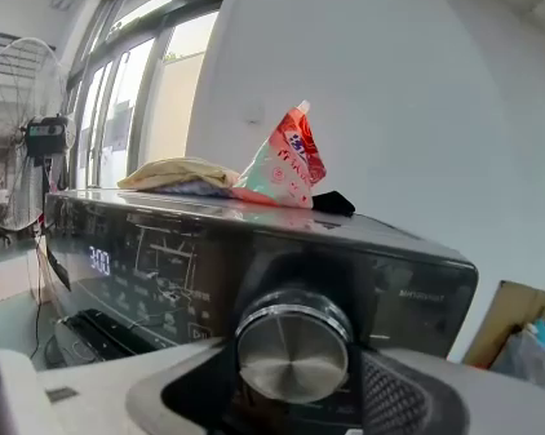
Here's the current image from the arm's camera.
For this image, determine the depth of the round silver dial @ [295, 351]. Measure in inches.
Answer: 2.9in
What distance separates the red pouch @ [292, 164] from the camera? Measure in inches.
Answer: 14.4in
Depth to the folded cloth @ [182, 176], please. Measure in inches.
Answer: 15.2in
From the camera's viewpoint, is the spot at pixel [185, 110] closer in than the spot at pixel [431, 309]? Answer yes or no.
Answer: no
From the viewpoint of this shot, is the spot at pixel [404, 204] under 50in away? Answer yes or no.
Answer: yes
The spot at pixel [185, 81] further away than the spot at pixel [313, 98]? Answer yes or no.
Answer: yes
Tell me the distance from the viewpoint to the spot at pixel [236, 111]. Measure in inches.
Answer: 37.6in
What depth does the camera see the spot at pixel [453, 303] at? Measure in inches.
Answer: 3.0in
